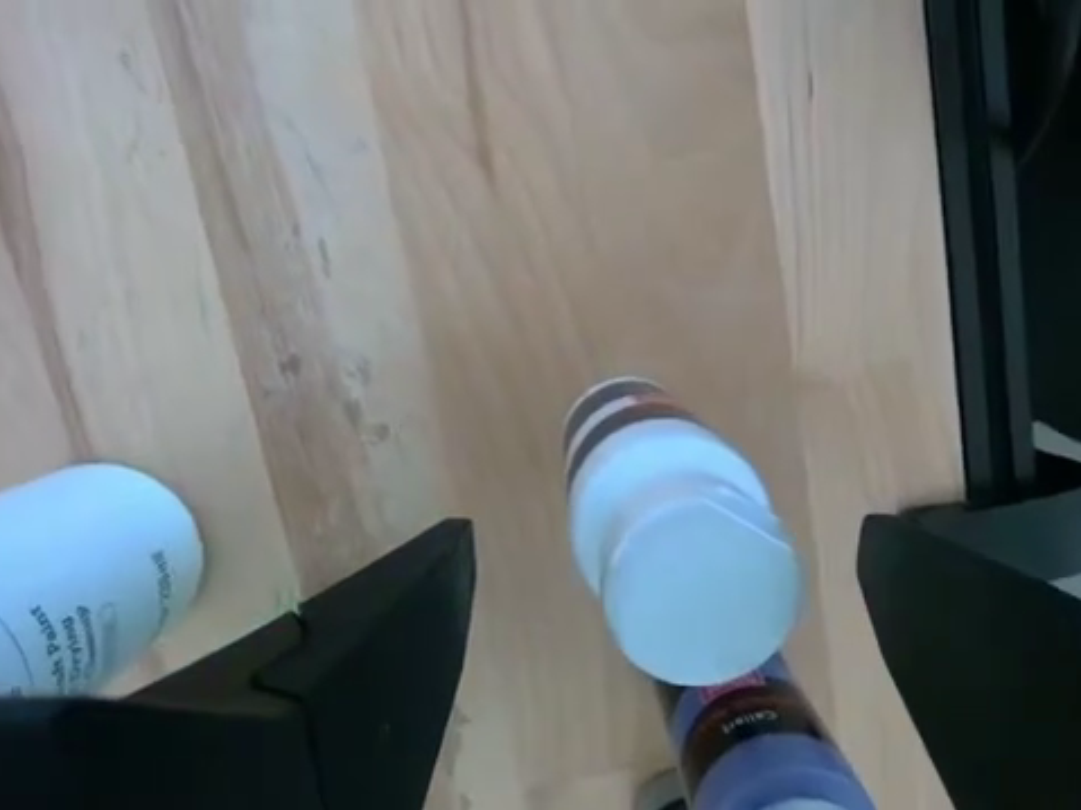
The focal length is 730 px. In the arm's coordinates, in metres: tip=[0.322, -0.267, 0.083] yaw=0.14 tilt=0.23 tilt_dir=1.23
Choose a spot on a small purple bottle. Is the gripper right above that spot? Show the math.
Small purple bottle: pixel (761, 759)
Spot straight below the gripper: (662, 541)
Gap right in the image ≈ 0.023 m
Gap up in the image ≈ -0.049 m
Image right, in the arm's axes = (cos(yaw), sin(yaw)) = (cos(0.14), sin(0.14)) = (0.990, 0.140)
Image up, in the arm's axes = (-sin(yaw), cos(yaw)) = (-0.140, 0.990)
Move = gap right × image right + gap up × image up = 0.023 × (0.990, 0.140) + (-0.049) × (-0.140, 0.990) = (0.030, -0.045) m
Target = tip + move = (0.322, -0.267) + (0.030, -0.045) = (0.352, -0.312) m
Distance to move = √(0.030² + (-0.045)²) = 0.054 m
Lined up (within 0.02 m)? 0.054 ≥ 0.02, so no
